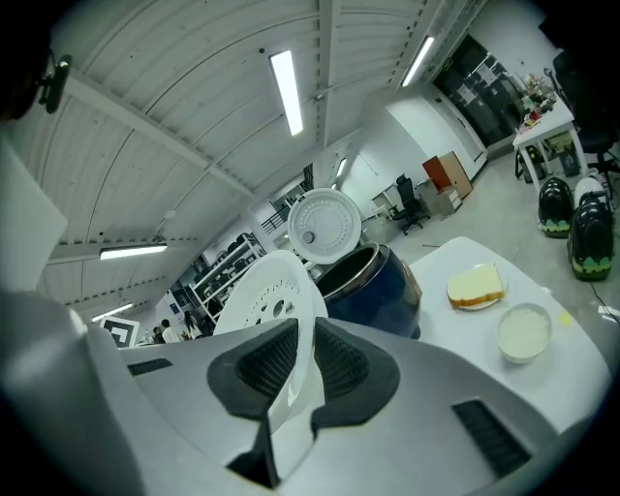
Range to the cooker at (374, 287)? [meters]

0.24

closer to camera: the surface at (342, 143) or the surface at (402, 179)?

surface at (402, 179)

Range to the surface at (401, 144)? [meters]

2.40

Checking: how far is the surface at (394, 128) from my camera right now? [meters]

2.24

